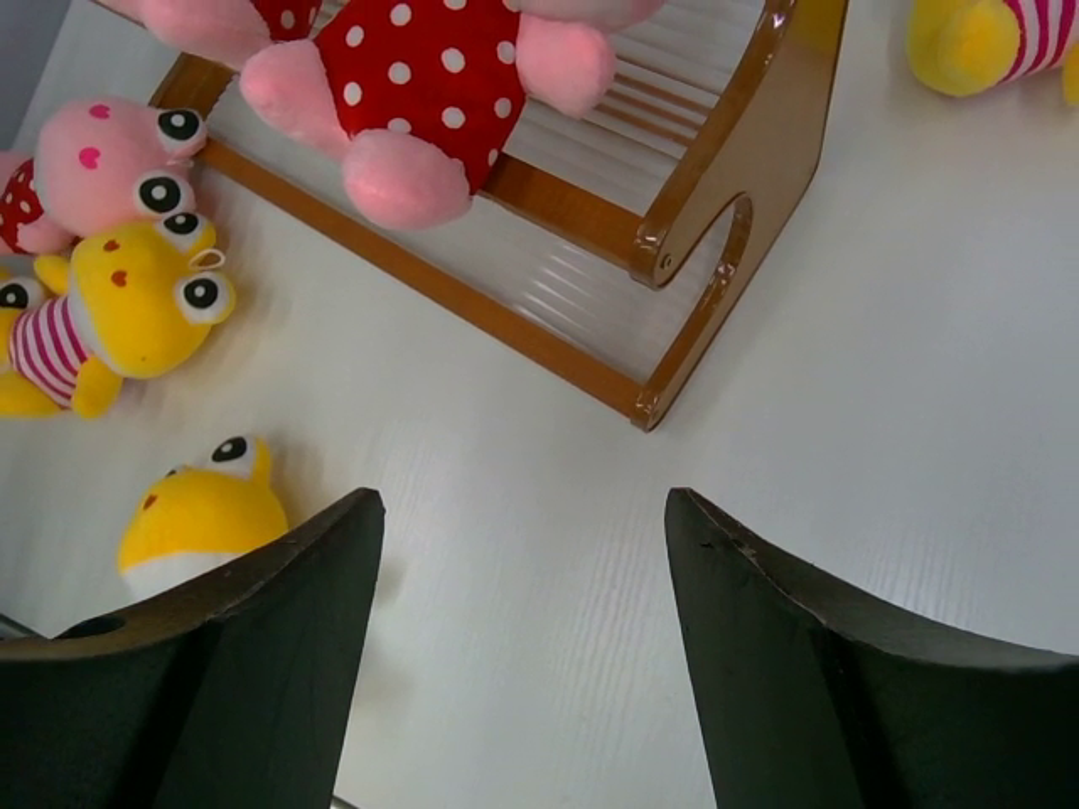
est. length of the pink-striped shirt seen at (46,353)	0.08 m
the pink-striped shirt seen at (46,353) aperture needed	0.05 m
